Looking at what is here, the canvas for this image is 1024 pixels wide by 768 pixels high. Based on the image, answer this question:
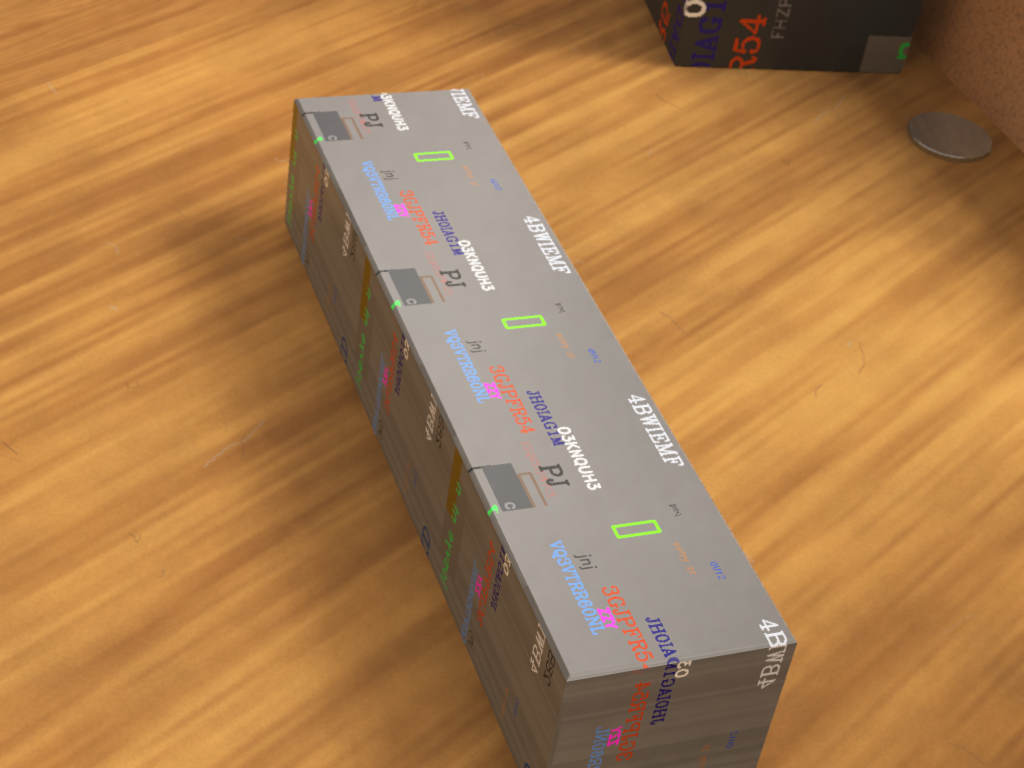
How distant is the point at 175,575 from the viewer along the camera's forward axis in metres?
0.400

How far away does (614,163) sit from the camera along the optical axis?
54.8 cm

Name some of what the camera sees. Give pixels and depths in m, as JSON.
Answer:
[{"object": "coin", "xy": [949, 137], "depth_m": 0.582}]

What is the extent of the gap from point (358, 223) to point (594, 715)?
0.462ft

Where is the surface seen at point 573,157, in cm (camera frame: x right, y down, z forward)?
(1.7, -6.4, 54.7)

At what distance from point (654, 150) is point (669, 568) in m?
0.216

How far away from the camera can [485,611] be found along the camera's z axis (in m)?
0.380

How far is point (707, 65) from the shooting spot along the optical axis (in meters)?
0.597

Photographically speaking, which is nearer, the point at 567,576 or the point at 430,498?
the point at 567,576

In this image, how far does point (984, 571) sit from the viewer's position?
436 millimetres

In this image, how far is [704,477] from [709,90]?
0.179m

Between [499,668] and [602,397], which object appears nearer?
[499,668]

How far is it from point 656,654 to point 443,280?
11.4cm

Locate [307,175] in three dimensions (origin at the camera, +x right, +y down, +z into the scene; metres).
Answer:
(-0.050, -0.051, 0.475)

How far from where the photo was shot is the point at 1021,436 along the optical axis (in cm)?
47.6

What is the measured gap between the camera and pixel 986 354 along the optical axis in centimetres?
50.1

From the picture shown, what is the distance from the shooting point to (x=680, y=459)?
1.286ft

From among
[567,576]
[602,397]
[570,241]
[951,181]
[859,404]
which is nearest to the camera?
[567,576]
